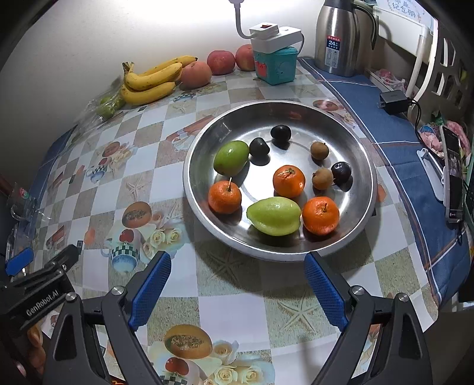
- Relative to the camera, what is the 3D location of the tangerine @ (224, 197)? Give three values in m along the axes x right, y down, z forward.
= [-0.012, -0.007, 0.187]
